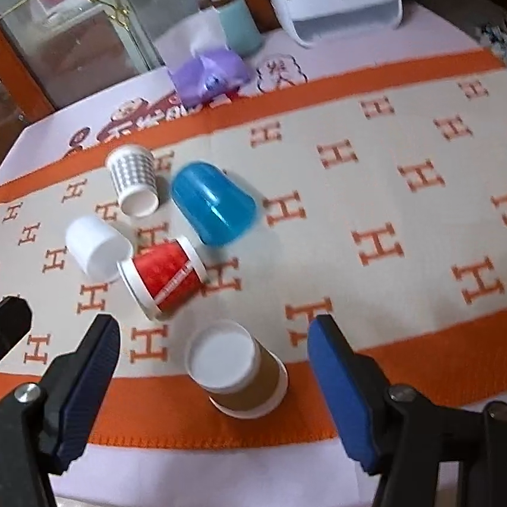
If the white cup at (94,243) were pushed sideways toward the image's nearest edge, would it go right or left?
left

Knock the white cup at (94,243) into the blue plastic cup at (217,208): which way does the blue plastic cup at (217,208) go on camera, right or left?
right

